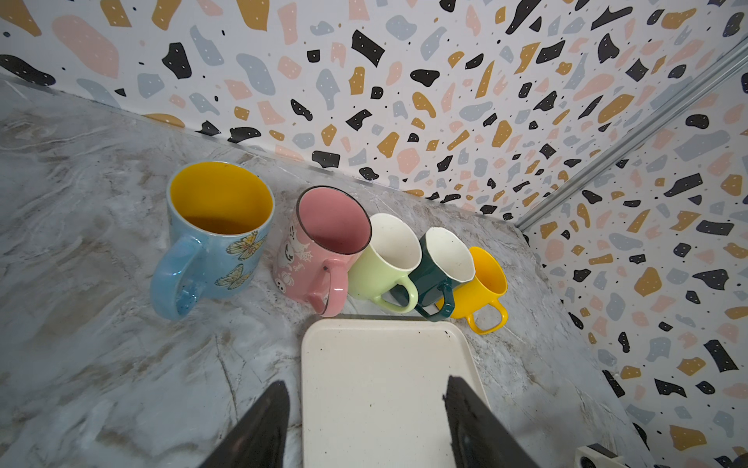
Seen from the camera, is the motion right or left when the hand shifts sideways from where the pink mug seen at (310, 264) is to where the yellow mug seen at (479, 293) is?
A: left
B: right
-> B
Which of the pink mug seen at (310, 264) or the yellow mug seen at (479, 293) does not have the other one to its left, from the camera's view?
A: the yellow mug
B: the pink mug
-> B
